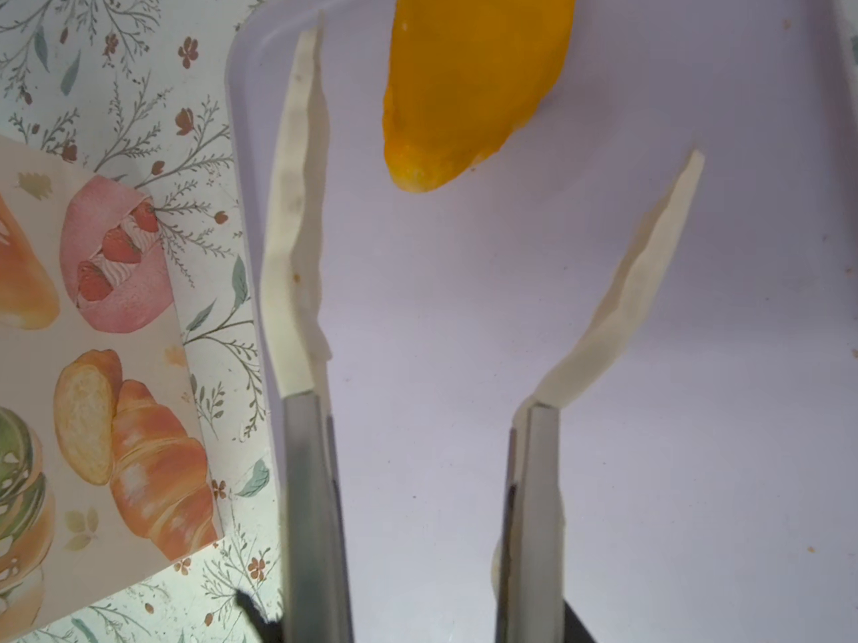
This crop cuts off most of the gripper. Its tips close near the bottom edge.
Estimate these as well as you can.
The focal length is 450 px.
Robot, is the lilac tray at [696, 463] under 32 centimetres from your finger tips?
Answer: yes
